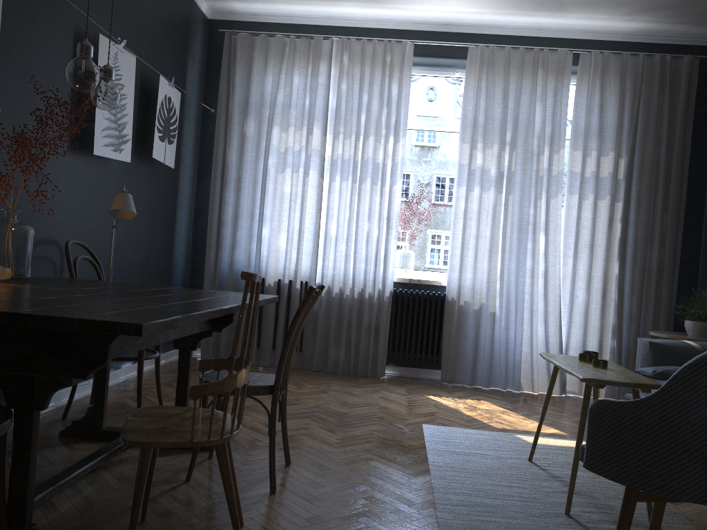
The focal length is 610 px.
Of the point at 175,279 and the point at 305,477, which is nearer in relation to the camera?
the point at 305,477

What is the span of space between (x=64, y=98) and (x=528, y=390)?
387 centimetres

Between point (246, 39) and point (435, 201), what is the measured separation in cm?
211

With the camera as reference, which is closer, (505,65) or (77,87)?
(77,87)

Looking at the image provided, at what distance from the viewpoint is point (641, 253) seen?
487cm

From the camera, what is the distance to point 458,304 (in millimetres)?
4973

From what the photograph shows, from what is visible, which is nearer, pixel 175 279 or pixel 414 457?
pixel 414 457

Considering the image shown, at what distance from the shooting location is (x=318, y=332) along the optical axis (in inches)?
199

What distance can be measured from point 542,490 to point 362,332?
256 centimetres

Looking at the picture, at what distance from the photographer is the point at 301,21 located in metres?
5.26

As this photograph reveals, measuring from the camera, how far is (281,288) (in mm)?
5162

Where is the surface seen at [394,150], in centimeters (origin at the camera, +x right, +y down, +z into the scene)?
(34, -101, 501)

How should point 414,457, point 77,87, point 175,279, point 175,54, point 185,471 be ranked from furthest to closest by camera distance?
point 175,279, point 175,54, point 414,457, point 185,471, point 77,87

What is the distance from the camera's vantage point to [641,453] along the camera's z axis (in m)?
1.65

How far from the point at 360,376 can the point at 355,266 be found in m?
0.91

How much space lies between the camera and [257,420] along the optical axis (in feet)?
11.2

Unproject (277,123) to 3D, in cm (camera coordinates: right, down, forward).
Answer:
(-64, -128, 516)

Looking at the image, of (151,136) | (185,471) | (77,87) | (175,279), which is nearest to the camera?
(77,87)

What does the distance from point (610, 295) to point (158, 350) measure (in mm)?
3479

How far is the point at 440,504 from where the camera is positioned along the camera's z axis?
237 centimetres

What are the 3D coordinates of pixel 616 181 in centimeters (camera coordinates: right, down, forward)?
(210, -74, 488)

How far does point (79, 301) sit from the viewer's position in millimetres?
1837

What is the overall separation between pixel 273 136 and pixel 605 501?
377cm
